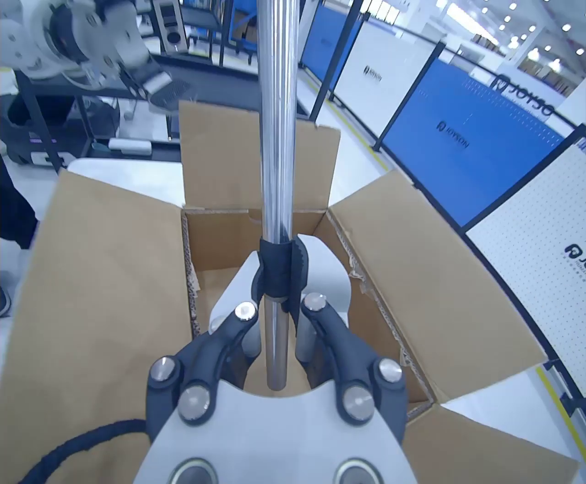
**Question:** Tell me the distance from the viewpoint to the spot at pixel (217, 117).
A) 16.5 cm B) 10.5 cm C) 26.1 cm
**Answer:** C) 26.1 cm

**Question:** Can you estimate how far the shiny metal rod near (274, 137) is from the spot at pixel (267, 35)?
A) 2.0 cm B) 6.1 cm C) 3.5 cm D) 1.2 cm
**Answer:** C) 3.5 cm

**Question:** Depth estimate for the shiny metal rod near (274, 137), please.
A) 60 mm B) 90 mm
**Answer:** B) 90 mm

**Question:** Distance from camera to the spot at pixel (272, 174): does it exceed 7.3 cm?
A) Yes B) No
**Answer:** A) Yes

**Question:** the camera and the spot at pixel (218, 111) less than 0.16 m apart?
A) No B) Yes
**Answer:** A) No

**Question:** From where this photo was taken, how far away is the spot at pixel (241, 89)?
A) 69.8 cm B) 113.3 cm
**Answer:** A) 69.8 cm

